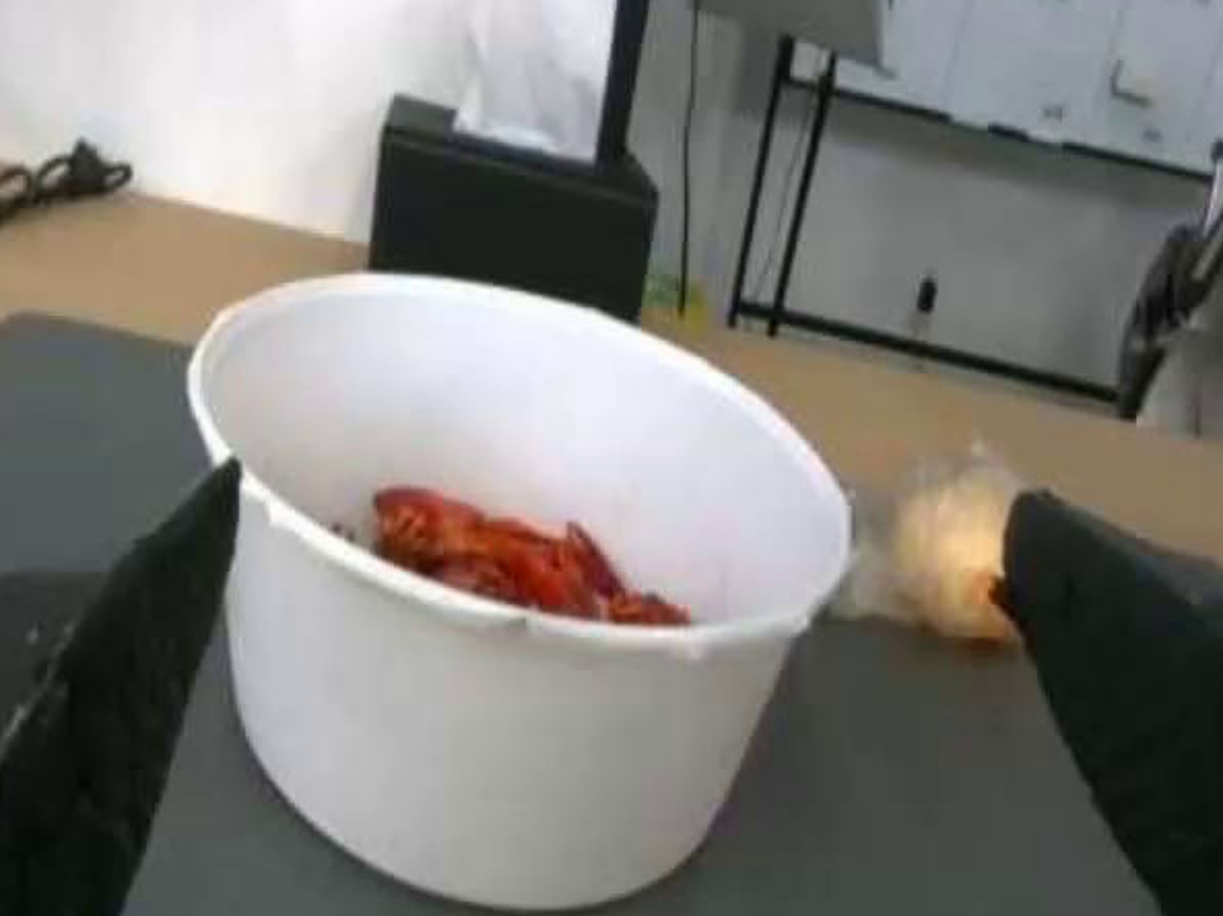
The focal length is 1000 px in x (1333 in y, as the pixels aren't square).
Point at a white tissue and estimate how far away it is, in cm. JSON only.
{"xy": [539, 13], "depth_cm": 69.6}
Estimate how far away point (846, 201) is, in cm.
299.7
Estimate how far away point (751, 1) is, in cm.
188.3
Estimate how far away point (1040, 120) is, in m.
2.788
